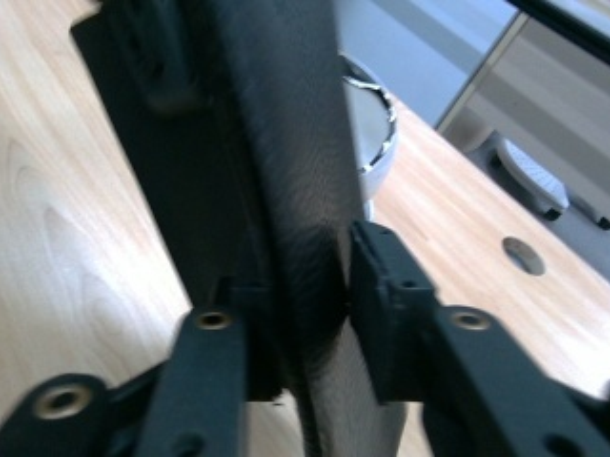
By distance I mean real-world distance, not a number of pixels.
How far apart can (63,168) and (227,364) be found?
0.920 ft

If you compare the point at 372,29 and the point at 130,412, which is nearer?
the point at 130,412

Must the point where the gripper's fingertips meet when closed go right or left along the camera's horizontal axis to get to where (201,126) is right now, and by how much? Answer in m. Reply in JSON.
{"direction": "left", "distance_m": 0.025}

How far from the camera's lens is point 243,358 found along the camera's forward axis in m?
0.061

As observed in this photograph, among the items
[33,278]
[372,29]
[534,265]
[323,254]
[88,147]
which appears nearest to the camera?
[323,254]

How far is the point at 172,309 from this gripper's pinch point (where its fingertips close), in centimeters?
16.2

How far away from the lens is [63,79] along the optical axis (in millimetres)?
343

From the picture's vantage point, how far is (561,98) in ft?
3.983

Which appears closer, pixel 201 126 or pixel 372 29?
pixel 201 126

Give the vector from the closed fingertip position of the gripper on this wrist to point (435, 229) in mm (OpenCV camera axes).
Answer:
(123, -5, 294)

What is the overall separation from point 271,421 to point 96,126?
258 millimetres

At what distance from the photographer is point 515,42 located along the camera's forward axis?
1242 millimetres

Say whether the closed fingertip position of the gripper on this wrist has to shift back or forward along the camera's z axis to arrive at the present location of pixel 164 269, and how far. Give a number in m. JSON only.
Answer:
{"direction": "forward", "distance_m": 0.149}

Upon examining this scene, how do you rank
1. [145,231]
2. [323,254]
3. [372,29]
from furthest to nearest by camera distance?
[372,29], [145,231], [323,254]

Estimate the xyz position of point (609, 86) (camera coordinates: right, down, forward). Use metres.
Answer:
(0.794, -0.372, 1.129)

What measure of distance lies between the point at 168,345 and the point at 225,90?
7.85 inches

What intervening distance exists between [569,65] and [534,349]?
44.17 inches

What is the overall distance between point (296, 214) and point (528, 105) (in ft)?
4.660

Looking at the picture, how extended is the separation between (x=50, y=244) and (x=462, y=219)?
1.221ft

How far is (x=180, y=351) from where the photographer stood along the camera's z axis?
6.1 centimetres

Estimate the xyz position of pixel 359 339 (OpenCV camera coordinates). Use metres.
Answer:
(0.011, 0.024, 0.088)

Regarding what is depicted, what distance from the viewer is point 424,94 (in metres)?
1.639

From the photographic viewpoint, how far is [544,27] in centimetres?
117.8

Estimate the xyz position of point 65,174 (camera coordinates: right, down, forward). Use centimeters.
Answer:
(-16.8, -3.8, 27.9)

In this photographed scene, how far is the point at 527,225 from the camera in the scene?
482 mm

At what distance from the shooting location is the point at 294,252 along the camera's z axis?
0.076 metres

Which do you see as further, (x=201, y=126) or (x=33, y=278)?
(x=33, y=278)
